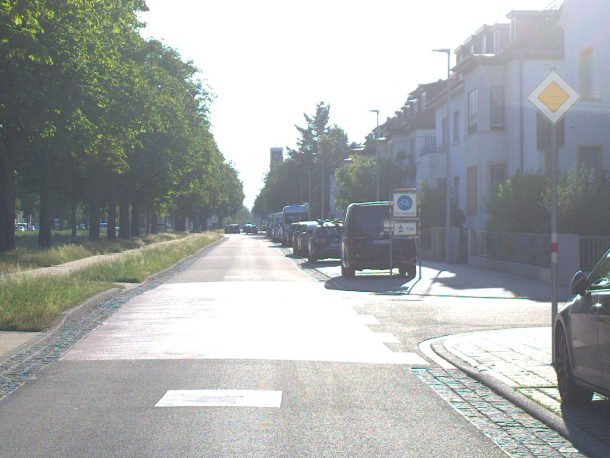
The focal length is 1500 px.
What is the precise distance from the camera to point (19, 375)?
47.5 feet

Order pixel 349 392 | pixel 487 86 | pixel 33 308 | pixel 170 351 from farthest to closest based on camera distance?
pixel 487 86 → pixel 33 308 → pixel 170 351 → pixel 349 392

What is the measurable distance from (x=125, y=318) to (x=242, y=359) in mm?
6477

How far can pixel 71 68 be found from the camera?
4239 centimetres

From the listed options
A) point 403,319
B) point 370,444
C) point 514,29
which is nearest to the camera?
point 370,444

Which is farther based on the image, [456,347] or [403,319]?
[403,319]

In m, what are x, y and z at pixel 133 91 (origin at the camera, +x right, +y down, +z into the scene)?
(-5.87, -4.66, 51.14)

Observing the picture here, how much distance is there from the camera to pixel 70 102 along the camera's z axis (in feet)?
136

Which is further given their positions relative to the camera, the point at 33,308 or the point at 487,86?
the point at 487,86

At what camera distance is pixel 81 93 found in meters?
42.1

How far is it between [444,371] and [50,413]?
5.47 metres

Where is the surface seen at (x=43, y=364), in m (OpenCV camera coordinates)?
(-2.73, 1.42, 15.64)

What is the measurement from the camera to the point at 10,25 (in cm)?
3656

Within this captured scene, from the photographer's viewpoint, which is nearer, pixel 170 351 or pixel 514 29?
pixel 170 351

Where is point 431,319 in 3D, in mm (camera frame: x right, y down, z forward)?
(2004, 1418, 23792)

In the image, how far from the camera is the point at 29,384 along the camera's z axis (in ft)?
44.5

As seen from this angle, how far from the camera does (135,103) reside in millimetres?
51313

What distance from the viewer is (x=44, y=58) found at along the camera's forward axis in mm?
42061

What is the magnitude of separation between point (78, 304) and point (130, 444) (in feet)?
44.6

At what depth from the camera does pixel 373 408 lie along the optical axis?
12.0m

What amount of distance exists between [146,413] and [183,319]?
10748 millimetres

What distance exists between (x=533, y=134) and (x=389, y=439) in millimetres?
45795

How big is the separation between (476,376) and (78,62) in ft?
94.6
